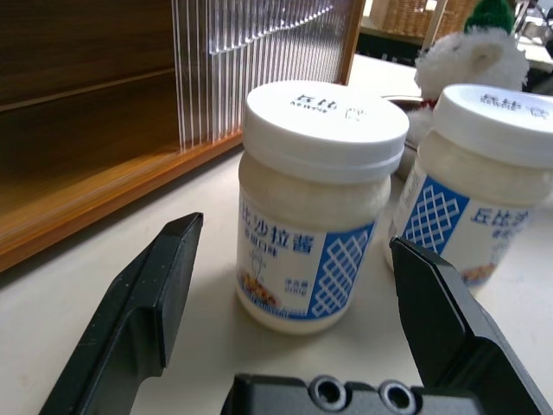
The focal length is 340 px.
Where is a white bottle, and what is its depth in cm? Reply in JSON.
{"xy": [323, 143], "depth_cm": 10.6}
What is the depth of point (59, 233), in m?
0.182
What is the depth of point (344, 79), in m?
0.407
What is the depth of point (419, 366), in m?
0.086
